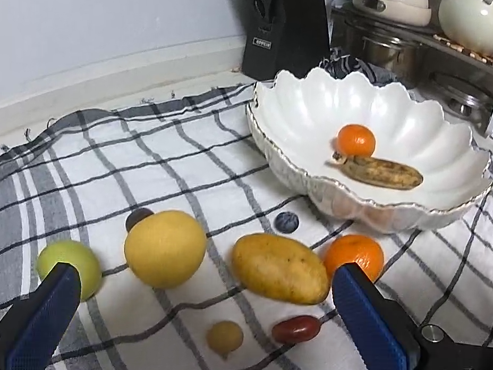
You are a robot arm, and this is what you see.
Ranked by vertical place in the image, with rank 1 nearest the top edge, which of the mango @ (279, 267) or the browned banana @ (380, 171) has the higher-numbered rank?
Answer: the mango
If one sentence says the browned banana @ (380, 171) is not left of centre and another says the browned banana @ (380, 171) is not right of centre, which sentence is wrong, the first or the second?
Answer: the second
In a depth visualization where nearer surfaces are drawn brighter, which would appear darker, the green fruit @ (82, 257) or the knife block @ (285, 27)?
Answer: the knife block
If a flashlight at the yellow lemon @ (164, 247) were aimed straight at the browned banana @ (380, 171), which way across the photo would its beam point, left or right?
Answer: right
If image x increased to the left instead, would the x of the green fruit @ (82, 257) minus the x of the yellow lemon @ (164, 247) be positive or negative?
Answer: positive
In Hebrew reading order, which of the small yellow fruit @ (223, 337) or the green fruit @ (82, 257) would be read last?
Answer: the green fruit
